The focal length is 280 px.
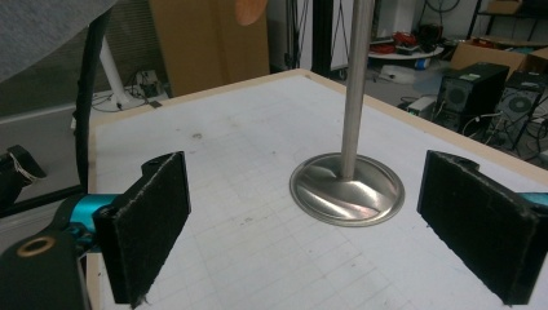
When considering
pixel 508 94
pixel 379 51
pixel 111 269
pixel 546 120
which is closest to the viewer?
pixel 111 269

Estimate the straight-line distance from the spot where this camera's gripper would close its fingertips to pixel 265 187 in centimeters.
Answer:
26.9

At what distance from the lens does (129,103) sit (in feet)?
8.256

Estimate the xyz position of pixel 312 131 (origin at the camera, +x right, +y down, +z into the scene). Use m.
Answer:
(0.069, -0.043, 0.497)

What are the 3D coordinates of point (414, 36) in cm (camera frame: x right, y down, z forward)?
(158.9, -133.9, 313.6)

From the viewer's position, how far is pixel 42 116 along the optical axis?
94.38 inches

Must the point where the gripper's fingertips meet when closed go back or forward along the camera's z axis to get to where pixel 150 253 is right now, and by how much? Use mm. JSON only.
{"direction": "back", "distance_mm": 40}

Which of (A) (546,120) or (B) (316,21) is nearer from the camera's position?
(B) (316,21)

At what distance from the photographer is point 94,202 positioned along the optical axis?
0.229 ft

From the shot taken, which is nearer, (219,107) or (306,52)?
(219,107)

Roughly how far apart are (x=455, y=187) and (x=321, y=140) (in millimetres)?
392

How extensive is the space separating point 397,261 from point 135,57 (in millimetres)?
2710

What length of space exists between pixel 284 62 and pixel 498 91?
1570mm

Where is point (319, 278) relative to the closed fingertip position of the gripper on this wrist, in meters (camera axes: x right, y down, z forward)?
(0.035, 0.107, 0.150)

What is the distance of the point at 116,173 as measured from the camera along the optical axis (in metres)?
0.435

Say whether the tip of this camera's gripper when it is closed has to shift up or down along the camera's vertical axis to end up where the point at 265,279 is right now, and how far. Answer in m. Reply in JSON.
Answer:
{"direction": "down", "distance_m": 0.109}

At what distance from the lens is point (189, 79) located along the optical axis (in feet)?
7.162

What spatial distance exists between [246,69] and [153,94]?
95.7 centimetres

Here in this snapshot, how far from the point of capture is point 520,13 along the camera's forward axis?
251.4cm

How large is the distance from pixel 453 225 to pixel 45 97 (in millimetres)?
3044

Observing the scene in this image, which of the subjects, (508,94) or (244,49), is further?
(244,49)

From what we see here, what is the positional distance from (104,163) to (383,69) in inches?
120.34

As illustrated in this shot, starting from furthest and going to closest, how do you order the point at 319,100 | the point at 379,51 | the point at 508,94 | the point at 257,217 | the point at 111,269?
the point at 379,51 > the point at 508,94 > the point at 319,100 > the point at 257,217 > the point at 111,269

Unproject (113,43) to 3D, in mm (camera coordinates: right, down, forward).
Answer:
(-1331, -937, 2318)

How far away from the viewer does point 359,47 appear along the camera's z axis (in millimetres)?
269

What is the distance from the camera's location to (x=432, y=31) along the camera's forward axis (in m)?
3.164

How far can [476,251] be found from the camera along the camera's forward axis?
2.89 inches
